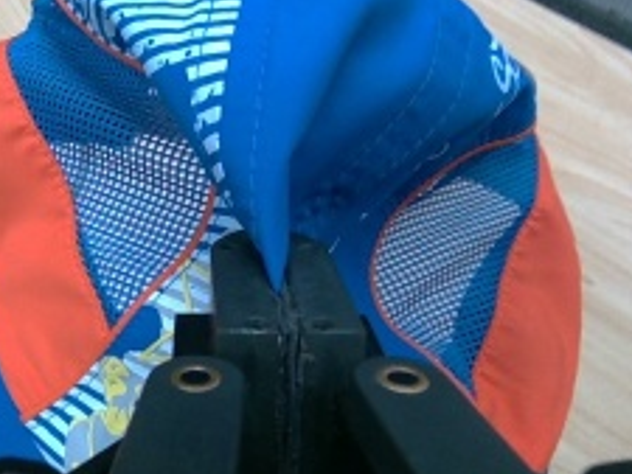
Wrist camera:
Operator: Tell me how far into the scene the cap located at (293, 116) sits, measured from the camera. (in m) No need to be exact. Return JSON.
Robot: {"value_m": 0.11}
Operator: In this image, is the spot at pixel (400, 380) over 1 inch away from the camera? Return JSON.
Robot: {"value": true}
